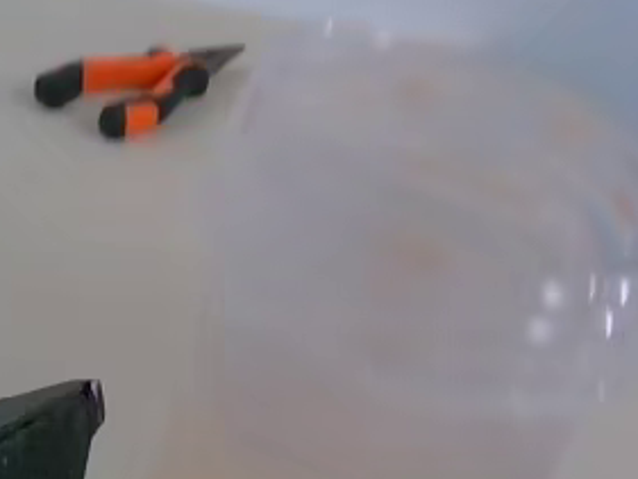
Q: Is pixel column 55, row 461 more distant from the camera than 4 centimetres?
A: yes
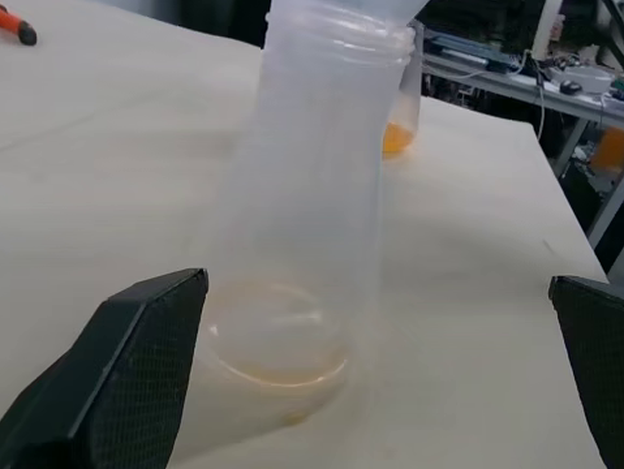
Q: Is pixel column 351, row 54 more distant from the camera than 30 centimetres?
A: no
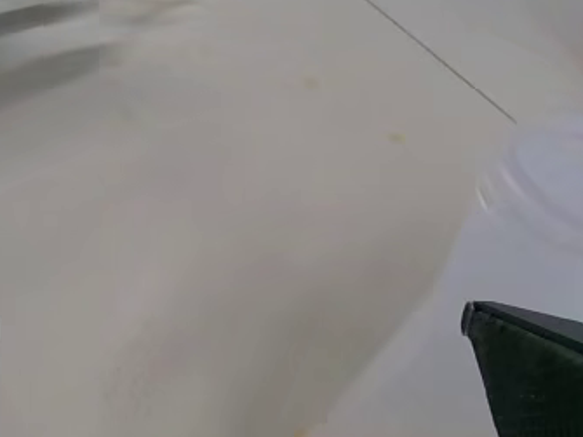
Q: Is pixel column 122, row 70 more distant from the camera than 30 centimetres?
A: yes
